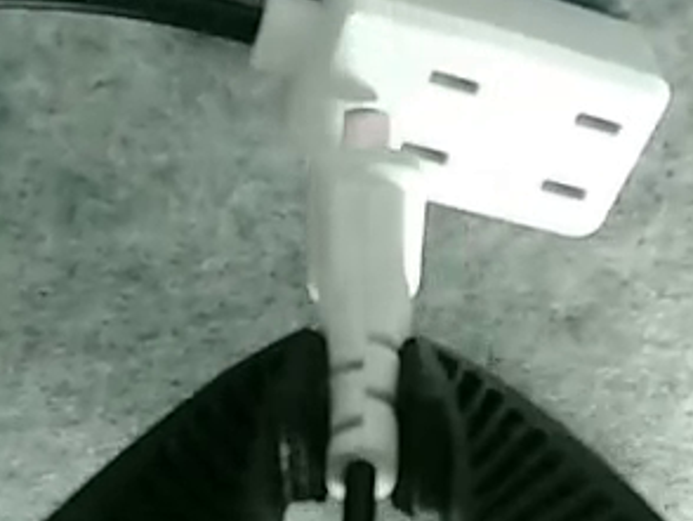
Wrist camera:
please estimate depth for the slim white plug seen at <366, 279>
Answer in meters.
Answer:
0.127 m
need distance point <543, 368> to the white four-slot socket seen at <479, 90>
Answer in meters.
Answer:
0.080 m
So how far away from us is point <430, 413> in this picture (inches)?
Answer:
4.6 in
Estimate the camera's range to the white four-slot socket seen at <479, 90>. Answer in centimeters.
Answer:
14.1 cm
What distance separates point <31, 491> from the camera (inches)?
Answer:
8.8 in
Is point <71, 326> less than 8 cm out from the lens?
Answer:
No
